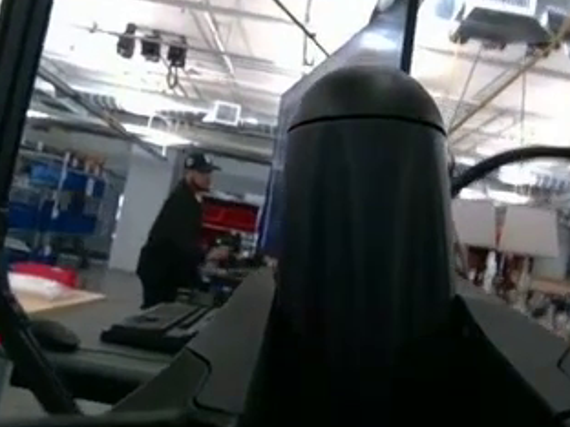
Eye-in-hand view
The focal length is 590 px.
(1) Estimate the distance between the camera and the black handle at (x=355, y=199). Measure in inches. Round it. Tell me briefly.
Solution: The black handle at (x=355, y=199) sits about 3 in away.
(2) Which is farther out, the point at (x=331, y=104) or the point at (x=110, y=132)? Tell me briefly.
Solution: The point at (x=110, y=132) is further away.
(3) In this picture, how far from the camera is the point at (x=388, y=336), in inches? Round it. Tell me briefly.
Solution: Somewhere near 3 in.
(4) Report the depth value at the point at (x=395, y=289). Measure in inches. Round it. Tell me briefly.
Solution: That's 3 in.
